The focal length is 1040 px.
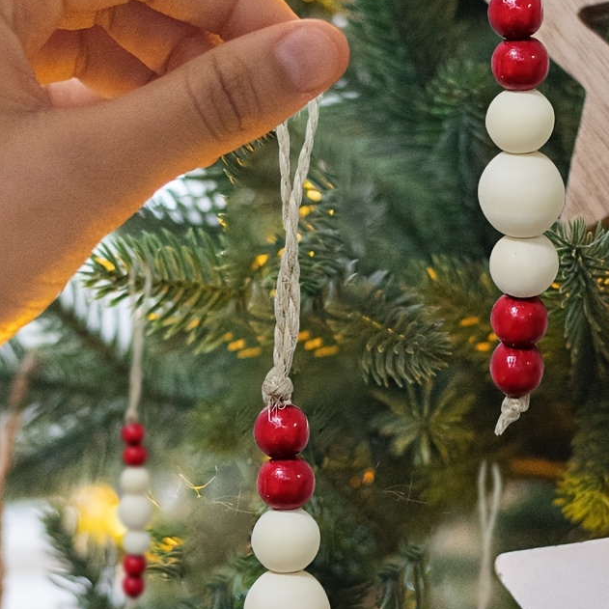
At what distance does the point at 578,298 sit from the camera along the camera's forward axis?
18.3 inches

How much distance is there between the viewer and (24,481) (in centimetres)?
80

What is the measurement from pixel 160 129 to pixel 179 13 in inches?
4.2

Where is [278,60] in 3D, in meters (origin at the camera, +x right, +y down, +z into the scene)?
(-0.01, -0.10, 0.42)

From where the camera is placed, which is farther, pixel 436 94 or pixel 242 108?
pixel 436 94

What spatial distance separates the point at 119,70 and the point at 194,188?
16cm

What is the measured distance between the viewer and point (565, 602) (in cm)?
48

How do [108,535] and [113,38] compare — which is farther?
[108,535]

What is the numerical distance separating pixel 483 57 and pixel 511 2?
285mm

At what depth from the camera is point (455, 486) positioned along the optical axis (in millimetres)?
557

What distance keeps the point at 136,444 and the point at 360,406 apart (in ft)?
0.61

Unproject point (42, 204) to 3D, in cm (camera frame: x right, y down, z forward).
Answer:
(-11, -4, 43)

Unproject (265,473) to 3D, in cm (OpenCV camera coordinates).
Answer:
(-1, 6, 35)

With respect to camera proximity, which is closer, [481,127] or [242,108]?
[242,108]

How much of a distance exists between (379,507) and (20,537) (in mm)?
972

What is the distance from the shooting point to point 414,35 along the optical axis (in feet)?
1.89

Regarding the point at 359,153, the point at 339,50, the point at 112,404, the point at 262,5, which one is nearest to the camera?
the point at 339,50

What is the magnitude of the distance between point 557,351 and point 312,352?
0.40ft

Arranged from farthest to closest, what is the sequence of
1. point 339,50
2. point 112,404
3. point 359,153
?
point 112,404
point 359,153
point 339,50

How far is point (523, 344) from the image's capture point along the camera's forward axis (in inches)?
14.1

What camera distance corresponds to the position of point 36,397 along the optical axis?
734 millimetres

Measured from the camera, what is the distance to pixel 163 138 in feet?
1.43

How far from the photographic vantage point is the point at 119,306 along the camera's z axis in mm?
645
